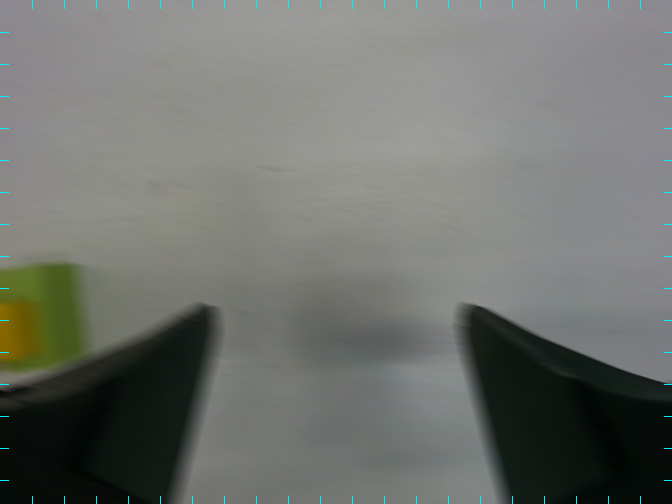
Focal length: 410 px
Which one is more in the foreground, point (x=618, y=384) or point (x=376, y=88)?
point (x=618, y=384)

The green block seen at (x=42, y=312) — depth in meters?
0.190

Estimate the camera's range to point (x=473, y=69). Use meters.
0.213

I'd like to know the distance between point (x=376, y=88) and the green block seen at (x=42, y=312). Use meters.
0.195

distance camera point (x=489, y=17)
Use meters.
0.213

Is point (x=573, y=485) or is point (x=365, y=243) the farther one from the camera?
point (x=365, y=243)

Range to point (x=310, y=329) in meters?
0.214

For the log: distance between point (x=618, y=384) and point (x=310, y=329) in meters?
0.155

